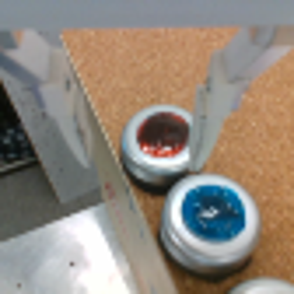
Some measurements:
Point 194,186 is forty-four millimetres above the table.
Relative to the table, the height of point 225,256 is thirty-six millimetres.
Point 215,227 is forty-three millimetres above the table.
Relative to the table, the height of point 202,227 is forty-four millimetres.
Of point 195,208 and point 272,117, point 272,117 is lower.
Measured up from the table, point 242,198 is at forty-one millimetres.
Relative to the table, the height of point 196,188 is forty-four millimetres.
